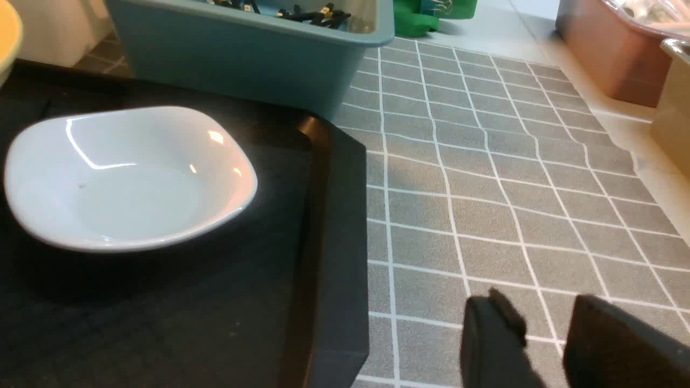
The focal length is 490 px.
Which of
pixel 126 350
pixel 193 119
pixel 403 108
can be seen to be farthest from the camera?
pixel 403 108

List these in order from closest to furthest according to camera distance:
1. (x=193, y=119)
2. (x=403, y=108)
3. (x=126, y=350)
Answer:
(x=126, y=350)
(x=193, y=119)
(x=403, y=108)

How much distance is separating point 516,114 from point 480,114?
4.2 cm

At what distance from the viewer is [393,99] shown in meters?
0.501

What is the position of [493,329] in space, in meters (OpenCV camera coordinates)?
(0.027, 0.024, 0.094)

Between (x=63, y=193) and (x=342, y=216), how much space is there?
6.09 inches

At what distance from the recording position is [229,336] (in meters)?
0.239

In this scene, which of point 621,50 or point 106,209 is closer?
point 106,209

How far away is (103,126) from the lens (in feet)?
0.973

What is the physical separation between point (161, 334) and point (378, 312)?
11.5cm

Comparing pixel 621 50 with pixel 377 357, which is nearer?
pixel 377 357

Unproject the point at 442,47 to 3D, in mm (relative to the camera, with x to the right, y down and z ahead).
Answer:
(115, -205, 646)

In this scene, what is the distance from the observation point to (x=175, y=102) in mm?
363

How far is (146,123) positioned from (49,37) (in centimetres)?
17.6

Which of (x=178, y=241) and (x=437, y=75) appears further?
(x=437, y=75)

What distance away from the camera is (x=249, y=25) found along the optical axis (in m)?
0.339

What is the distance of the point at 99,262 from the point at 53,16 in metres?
0.248

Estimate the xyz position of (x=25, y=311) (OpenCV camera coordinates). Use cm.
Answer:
(-16.0, 5.3, 23.8)

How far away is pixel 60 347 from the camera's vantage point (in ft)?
0.739

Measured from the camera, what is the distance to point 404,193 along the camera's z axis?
376 mm

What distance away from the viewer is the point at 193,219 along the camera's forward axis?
28.1cm

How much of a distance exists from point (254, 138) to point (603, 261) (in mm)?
264

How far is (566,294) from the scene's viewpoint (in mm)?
314
